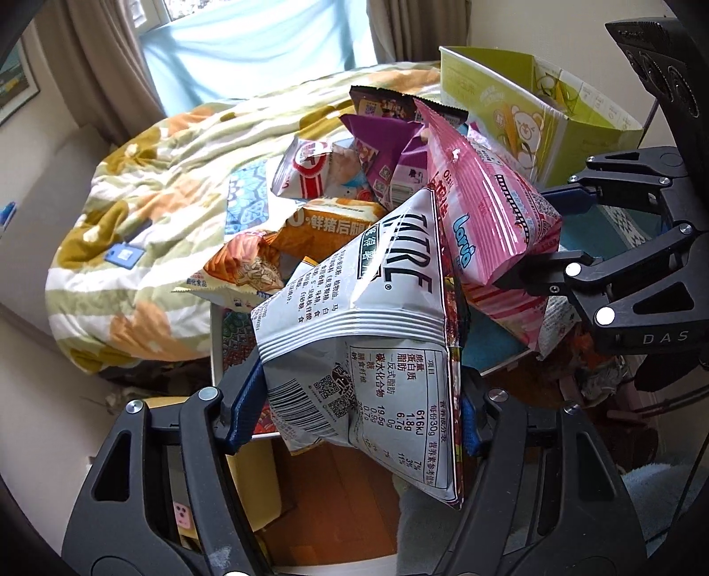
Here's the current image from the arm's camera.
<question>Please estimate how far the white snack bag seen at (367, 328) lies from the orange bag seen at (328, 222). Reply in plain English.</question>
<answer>Approximately 15.2 centimeters.</answer>
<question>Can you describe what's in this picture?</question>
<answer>A gripper holds a silvery-white snack bag in front of a pile of colourful snack packets, with another gripper arm on the right and a bed with a patterned cover behind.</answer>
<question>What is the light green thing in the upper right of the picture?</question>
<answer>It is an open box with a cartoon bear on its side.</answer>
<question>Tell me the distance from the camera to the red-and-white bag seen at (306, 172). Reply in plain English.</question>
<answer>I'd estimate 26.5 centimeters.</answer>
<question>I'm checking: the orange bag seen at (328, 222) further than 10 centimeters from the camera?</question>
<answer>Yes.</answer>
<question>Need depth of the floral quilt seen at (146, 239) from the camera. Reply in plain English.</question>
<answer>60.4 centimeters from the camera.</answer>
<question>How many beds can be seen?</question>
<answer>Just one.</answer>
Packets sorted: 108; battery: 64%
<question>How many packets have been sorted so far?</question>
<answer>108 packets have been sorted.</answer>
